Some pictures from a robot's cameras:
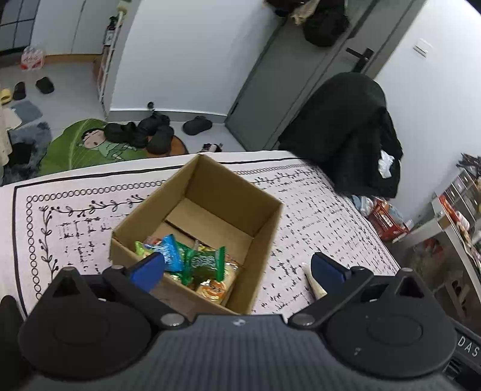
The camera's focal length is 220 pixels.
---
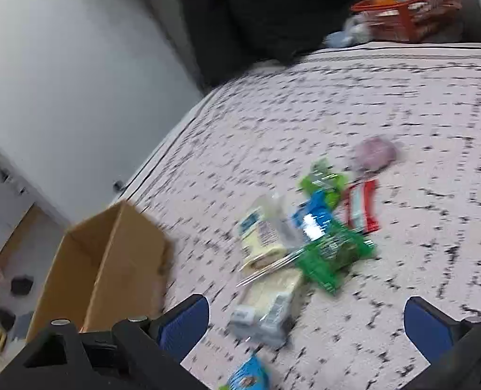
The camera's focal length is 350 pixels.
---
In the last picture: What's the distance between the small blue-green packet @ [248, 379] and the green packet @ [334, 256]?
I get 12.3 cm.
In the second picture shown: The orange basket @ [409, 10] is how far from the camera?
Approximately 47.8 cm.
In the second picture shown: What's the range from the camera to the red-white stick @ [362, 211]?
About 31.4 cm.
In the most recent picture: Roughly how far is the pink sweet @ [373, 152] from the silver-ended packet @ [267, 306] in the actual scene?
19.2 cm
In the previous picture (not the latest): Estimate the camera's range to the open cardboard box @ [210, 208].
I'd estimate 38.7 cm.
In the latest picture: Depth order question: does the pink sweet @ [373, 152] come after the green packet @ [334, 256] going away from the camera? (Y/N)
Y
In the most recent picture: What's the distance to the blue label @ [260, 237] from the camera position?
The depth is 33.0 cm.
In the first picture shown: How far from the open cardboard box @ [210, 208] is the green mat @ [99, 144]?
I get 93.9 cm.
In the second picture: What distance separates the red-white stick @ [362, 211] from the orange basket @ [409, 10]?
I get 39.6 cm.
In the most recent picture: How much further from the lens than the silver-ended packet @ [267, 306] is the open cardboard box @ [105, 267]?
By about 6.2 cm.
